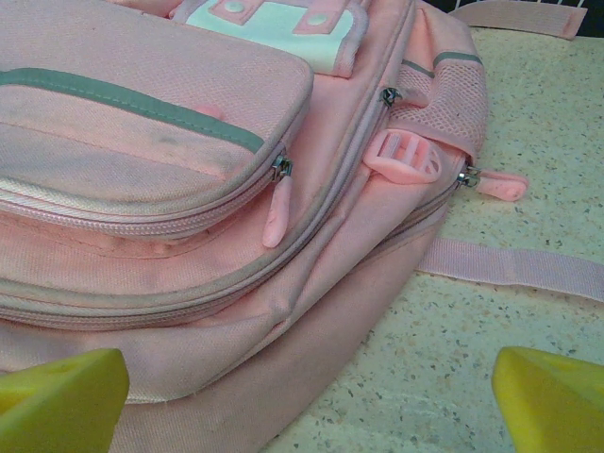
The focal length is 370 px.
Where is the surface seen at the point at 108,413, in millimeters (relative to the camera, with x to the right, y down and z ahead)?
(-46, 44, 87)

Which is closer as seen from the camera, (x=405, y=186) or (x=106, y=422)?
(x=106, y=422)

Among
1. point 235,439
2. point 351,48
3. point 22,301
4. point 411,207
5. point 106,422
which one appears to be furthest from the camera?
point 351,48

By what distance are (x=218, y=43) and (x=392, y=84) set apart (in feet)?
0.337

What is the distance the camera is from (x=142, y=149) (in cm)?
14.2

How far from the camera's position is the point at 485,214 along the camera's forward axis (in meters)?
0.221

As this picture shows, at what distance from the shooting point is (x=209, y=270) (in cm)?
13.4

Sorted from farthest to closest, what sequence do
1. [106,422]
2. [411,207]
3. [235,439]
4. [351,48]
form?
[351,48] → [411,207] → [235,439] → [106,422]

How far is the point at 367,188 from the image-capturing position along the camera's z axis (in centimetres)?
18.5

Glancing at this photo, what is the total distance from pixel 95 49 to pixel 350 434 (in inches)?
8.76

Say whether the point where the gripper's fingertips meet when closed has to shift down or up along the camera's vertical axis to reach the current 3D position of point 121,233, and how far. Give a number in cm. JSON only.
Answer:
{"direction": "up", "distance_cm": 3.3}

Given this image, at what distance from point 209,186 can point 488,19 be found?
1.222ft

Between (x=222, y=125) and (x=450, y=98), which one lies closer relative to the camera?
(x=222, y=125)

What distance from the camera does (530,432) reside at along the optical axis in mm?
79

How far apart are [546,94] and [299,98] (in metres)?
0.240

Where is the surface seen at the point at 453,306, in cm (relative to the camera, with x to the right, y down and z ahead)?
(7.5, 3.8, 18.4)

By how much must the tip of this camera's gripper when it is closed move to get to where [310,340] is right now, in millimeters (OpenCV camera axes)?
(1, 13, 67)

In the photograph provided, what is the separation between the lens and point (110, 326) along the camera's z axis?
0.405ft

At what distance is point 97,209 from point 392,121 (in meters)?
0.165

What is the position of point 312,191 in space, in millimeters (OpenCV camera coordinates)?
(4, -17, 159)

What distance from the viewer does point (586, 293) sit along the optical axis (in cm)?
18.5

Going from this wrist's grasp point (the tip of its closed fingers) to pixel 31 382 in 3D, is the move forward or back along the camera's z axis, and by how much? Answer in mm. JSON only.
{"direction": "back", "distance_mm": 20}

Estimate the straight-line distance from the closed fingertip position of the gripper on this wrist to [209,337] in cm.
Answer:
4.6

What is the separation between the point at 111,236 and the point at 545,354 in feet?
0.443

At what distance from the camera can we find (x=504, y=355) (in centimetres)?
8.9

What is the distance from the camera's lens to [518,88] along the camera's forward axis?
0.306 m
